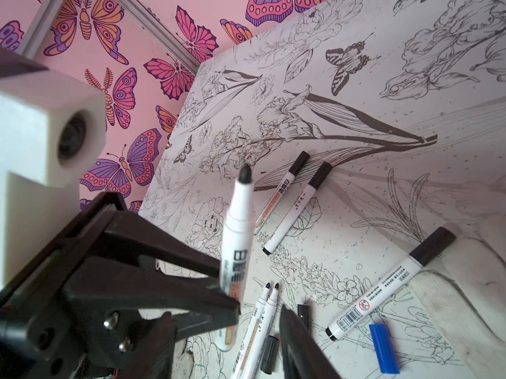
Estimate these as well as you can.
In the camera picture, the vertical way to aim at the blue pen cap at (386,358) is down.
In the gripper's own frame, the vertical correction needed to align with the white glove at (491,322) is 5.9 centimetres down.
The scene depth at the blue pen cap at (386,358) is 18.8 centimetres.
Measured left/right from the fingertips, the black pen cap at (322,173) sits 12.1 centimetres to the right.
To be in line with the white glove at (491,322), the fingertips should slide 18.9 centimetres to the right.
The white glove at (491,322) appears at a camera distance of 16.1 centimetres.
